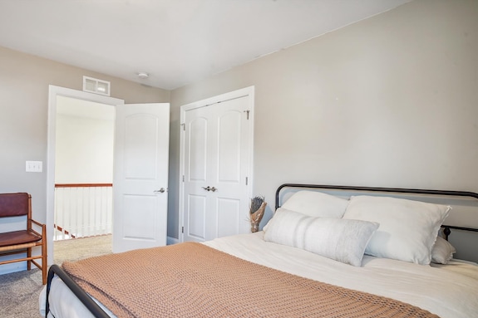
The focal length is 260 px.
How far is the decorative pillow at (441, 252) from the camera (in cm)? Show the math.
Endpoints: (442, 237), (432, 262)
True size: about 15.9 cm
Apparent size = sqrt((442 - 432)^2 + (262 - 237)^2) = 27 px
Depth = focal length * true size / apparent size = 260 * 15.9 / 27 = 153.1 cm
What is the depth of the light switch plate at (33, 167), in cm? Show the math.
Endpoints: (25, 166), (42, 166)
True size: about 19.7 cm
Apparent size = 42 - 25 = 17 px
Depth = focal length * true size / apparent size = 260 * 19.7 / 17 = 301.3 cm
